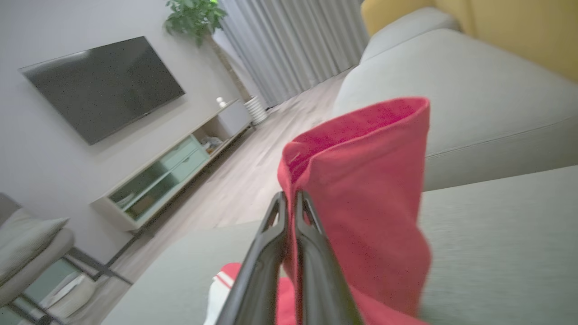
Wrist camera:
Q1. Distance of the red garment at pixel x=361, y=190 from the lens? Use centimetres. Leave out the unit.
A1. 13.4

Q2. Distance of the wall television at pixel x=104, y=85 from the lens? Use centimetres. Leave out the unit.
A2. 194.6

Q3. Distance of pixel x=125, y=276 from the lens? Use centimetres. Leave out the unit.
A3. 150.2

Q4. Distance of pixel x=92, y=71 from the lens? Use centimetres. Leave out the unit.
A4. 188.7

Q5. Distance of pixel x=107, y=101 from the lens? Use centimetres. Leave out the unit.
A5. 194.3

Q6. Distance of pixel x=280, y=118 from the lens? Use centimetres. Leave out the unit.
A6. 292.6

